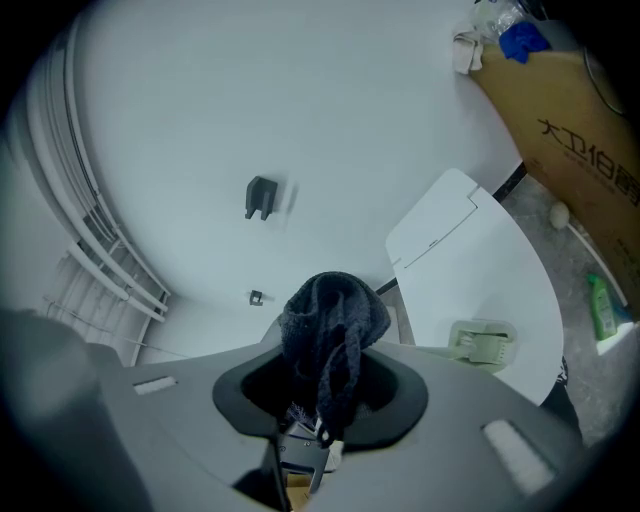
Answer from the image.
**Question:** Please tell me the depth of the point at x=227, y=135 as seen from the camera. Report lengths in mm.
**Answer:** About 416 mm from the camera.

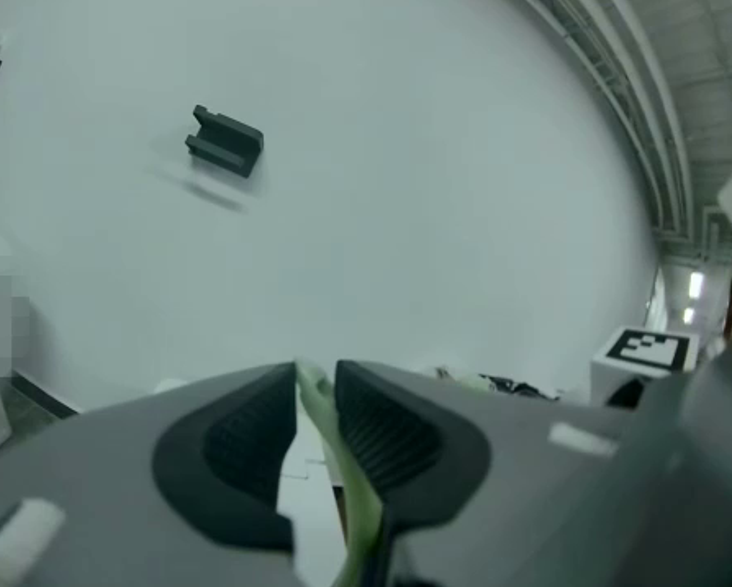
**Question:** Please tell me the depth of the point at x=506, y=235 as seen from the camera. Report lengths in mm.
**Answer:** About 875 mm from the camera.

